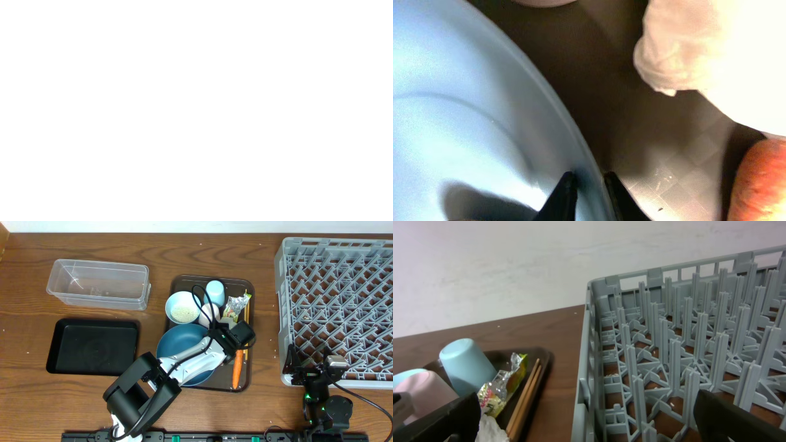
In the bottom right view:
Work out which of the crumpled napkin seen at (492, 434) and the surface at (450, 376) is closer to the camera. The crumpled napkin seen at (492, 434), by the look of it.
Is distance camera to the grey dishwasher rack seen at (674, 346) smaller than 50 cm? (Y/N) Y
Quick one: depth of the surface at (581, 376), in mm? About 206 mm from the camera.
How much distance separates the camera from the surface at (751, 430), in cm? It's about 6.2 cm away.
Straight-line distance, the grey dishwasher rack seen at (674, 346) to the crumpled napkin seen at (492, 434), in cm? Somewhere around 24.8 cm.
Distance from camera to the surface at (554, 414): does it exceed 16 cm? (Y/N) Y
